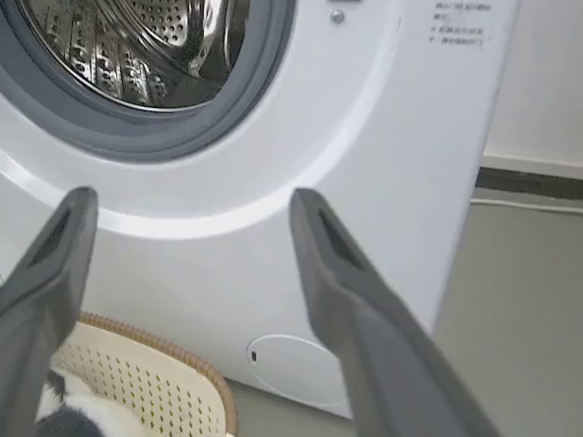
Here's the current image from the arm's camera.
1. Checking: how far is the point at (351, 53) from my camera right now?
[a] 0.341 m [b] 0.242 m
a
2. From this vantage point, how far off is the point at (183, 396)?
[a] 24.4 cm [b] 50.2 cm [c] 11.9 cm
b
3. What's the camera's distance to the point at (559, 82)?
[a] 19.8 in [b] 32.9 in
b
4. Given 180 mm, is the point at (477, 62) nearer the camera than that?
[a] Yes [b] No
b
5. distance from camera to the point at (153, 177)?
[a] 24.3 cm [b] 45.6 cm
b
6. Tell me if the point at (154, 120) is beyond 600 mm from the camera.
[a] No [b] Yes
a
